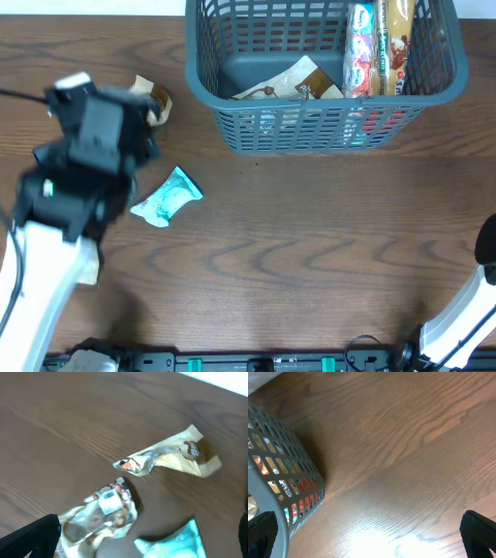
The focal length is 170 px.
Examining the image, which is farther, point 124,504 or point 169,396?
point 169,396

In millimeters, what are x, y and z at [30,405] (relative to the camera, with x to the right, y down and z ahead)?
(-270, -173, 513)

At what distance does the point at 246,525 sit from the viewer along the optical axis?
8.1cm

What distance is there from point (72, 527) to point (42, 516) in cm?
8.8

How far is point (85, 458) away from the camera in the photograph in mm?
429

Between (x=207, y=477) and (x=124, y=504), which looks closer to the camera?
(x=124, y=504)

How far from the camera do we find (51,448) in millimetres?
451

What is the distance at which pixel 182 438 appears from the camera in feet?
1.331

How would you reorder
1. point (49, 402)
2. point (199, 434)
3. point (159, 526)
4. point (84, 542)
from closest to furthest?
point (84, 542) → point (159, 526) → point (199, 434) → point (49, 402)

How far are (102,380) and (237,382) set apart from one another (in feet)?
1.261

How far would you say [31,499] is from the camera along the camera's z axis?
409mm

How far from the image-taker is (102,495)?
362 mm

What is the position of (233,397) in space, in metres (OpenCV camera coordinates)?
(0.308, -0.191, 0.441)

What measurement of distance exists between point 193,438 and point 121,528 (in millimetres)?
268

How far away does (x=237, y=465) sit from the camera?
0.374 m

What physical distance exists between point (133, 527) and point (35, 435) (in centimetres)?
35.4

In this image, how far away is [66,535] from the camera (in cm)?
33.1

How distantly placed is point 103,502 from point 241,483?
311mm

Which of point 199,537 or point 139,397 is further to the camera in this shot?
point 139,397

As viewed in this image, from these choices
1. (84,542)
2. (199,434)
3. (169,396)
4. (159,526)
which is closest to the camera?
(84,542)

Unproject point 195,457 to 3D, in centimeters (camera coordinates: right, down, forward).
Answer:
(15.5, -1.7, 34.9)

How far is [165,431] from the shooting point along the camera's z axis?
429 millimetres

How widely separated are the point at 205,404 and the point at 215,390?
6.1cm
